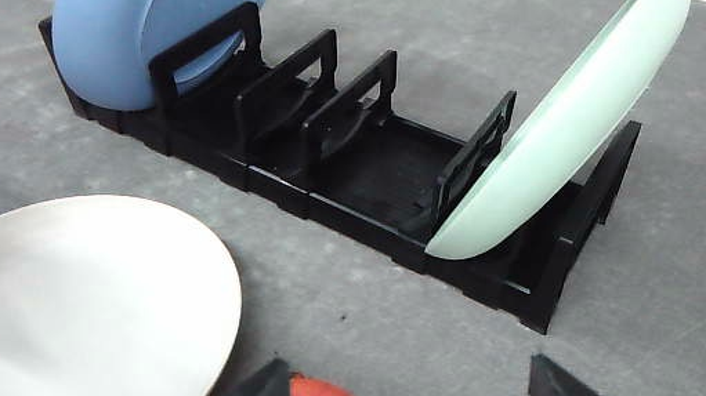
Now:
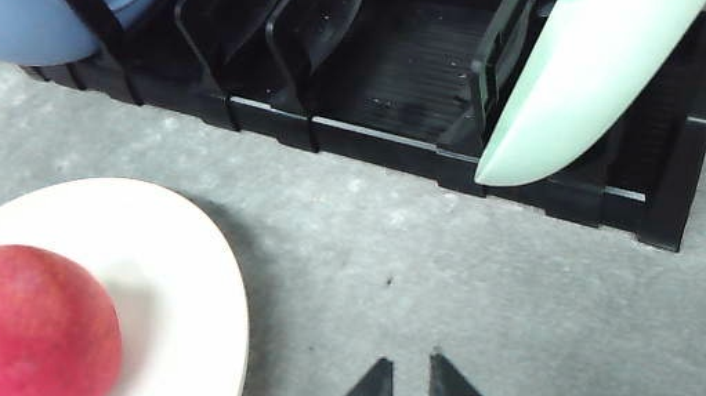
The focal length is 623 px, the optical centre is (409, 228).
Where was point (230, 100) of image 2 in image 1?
[248, 167]
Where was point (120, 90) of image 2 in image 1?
[156, 141]
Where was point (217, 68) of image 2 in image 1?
[248, 142]
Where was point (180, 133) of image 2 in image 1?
[197, 182]
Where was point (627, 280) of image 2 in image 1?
[509, 346]
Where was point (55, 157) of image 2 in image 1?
[87, 178]
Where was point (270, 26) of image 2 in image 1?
[305, 126]
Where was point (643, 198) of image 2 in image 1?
[528, 291]
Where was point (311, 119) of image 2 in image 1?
[309, 194]
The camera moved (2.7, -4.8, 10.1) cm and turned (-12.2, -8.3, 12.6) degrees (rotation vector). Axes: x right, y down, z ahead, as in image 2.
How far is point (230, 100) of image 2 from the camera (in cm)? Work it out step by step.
Same point in image 1: (248, 167)
Lens distortion: small
Without the rotation = (248, 167) rotated by (12.2, 8.3, -12.6) degrees = (313, 61)
Disparity in x = 313 - 230 = 83 px
Pixels from centre = 313 - 409 = -96 px
Depth = (focal length * move right - pixels from centre * move ahead) / disparity = (623 * 2.7 - (-96) * 10.1) / 83 = (1682.1 - (-969.6)) / 83 = 2651.7 / 83 = 31.9 cm
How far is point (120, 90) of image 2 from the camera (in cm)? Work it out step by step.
Same point in image 1: (156, 141)
Lens distortion: small
Without the rotation = (156, 141) rotated by (12.2, 8.3, -12.6) degrees = (220, 57)
Disparity in x = 220 - 120 = 100 px
Pixels from centre = 220 - 409 = -189 px
Depth = (focal length * move right - pixels from centre * move ahead) / disparity = (623 * 2.7 - (-189) * 10.1) / 100 = (1682.1 - (-1908.9)) / 100 = 3591 / 100 = 35.9 cm
